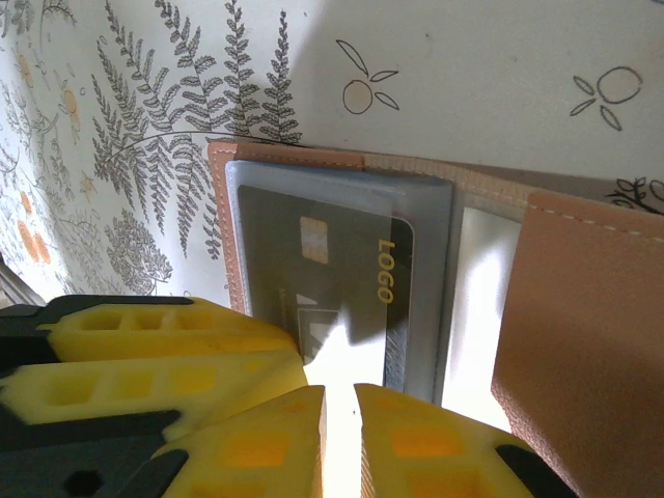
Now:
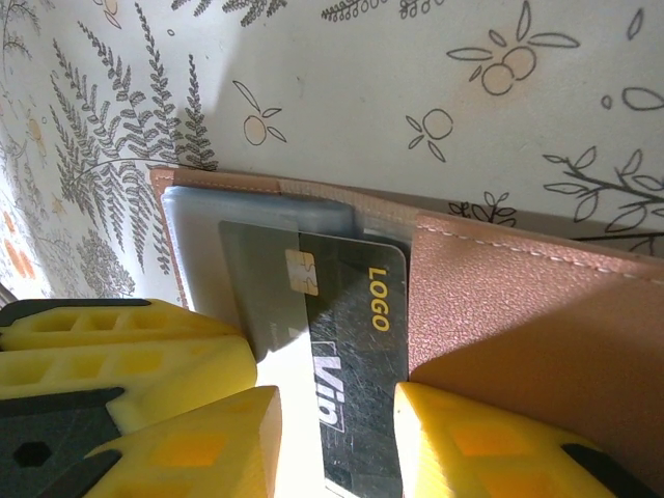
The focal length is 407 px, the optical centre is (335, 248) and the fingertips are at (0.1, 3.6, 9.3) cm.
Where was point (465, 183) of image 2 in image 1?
[646, 156]
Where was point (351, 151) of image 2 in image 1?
[487, 120]
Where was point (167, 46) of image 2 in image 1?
[253, 3]
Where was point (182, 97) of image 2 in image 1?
[264, 60]
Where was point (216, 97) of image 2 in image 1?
[309, 59]
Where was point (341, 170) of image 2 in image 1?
[470, 142]
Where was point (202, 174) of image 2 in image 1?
[274, 148]
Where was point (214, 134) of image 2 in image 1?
[300, 102]
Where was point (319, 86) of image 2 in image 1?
[454, 44]
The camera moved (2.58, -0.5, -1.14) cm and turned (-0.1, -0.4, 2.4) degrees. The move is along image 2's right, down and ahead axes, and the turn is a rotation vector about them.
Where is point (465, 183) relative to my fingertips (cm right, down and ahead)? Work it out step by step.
In image 1: (646, 156)
Lens distortion: small
Without the rotation = (646, 156) rotated by (0.1, 0.4, -2.4) degrees = (646, 142)
Shift in x = 646 - 465 = 181 px
Pixels from centre = 646 - 335 = 311 px
Depth = (focal length * move right - pixels from centre * move ahead) / shift = (407 * 2.58 - 311 * (-1.14)) / 181 = (1050.06 - (-354.54)) / 181 = 1404.6 / 181 = 7.8 cm
Right of the camera = (x - centre x) * depth / focal length = (465 - 335) * 7.8 / 407 = 2.5 cm
Down from the camera = (y - centre y) * depth / focal length = (183 - 248) * 7.8 / 407 = -1.2 cm
Offset = (right, down, depth) - fingertips = (2.5, -1.2, 7.8) - (0.1, 3.6, 9.3) = (2.4, -4.8, -1.5) cm
Between the fingers? no
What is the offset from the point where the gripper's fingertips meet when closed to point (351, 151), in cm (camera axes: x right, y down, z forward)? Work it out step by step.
In image 1: (487, 120)
Lens distortion: small
Without the rotation = (487, 120) rotated by (0.1, 0.4, -2.4) degrees = (485, 113)
Shift in x = 485 - 351 = 134 px
Pixels from centre = 485 - 335 = 150 px
Depth = (focal length * move right - pixels from centre * move ahead) / shift = (407 * 2.58 - 150 * (-1.14)) / 134 = (1050.06 - (-171)) / 134 = 1221.06 / 134 = 9.1 cm
Right of the camera = (x - centre x) * depth / focal length = (351 - 335) * 9.1 / 407 = 0.4 cm
Down from the camera = (y - centre y) * depth / focal length = (151 - 248) * 9.1 / 407 = -2.2 cm
Offset = (right, down, depth) - fingertips = (0.4, -2.2, 9.1) - (0.1, 3.6, 9.3) = (0.3, -5.8, -0.2) cm
Between the fingers? no
